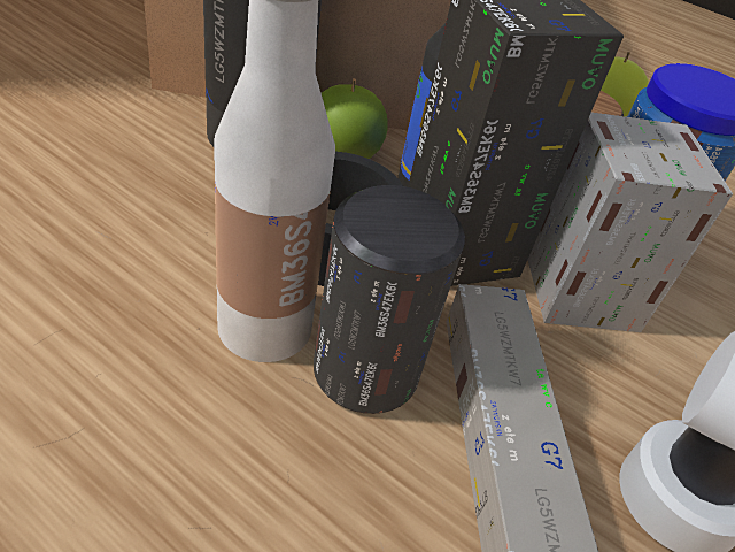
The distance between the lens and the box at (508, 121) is 38 cm.
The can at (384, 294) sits 31 cm from the camera.
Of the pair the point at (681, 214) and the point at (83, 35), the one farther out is the point at (83, 35).
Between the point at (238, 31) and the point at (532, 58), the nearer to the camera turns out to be the point at (532, 58).
